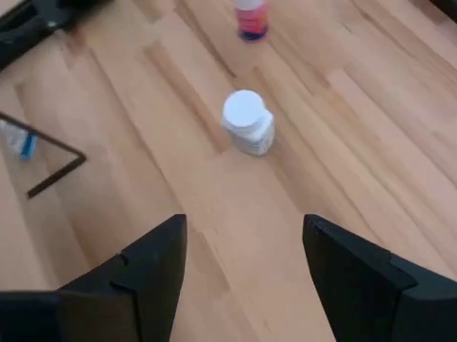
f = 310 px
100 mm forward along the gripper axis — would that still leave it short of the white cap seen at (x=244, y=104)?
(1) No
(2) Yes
(2) Yes
